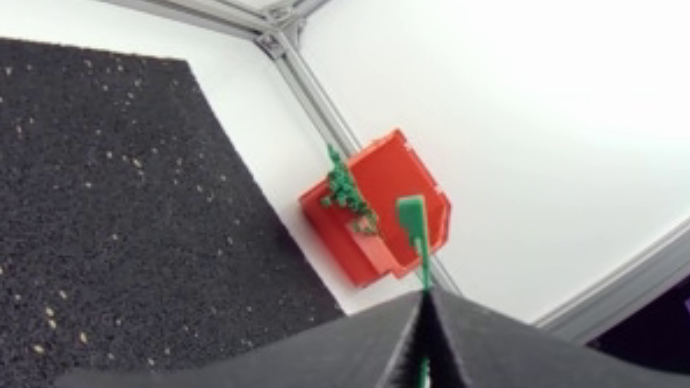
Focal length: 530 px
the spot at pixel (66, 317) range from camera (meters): 0.250
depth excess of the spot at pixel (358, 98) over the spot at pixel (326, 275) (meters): 0.315
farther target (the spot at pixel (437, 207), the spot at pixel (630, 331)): spot at pixel (630, 331)
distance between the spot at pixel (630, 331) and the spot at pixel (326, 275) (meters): 1.720
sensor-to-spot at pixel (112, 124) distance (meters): 0.379
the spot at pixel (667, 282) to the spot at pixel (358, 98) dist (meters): 0.634
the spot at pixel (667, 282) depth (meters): 0.782
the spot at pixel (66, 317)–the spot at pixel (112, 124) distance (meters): 0.177
